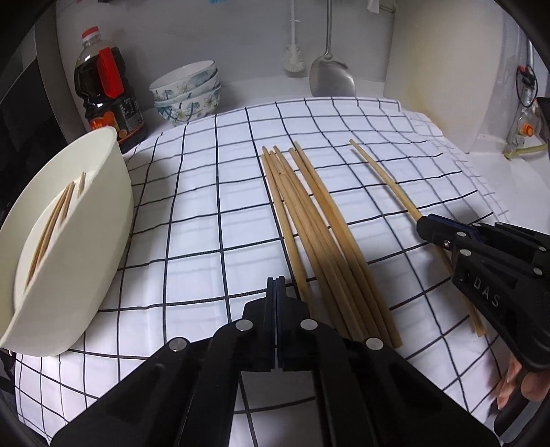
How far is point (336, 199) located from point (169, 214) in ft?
0.514

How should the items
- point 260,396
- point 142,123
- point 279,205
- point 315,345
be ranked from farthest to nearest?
point 142,123
point 279,205
point 260,396
point 315,345

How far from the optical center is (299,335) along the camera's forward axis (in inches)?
2.93

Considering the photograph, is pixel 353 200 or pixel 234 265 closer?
pixel 234 265

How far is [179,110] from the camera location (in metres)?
0.256

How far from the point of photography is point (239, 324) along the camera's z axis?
0.078m

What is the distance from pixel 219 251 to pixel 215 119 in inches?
8.51

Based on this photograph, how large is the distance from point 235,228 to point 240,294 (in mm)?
57

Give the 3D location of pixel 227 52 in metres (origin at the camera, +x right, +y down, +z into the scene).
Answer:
(-0.091, -0.338, 0.287)

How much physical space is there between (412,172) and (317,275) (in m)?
0.183

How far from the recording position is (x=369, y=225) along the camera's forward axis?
16.7cm

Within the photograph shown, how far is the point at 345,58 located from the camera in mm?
334

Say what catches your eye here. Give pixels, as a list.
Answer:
- cream holder (65, 241)

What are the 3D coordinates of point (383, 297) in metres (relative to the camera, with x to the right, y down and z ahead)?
(0.076, 0.047, 0.129)

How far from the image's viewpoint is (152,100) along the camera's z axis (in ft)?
1.025

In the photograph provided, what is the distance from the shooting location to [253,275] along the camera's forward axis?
14.5 centimetres

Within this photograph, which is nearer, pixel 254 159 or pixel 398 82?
pixel 254 159

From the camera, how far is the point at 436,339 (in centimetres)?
10.3
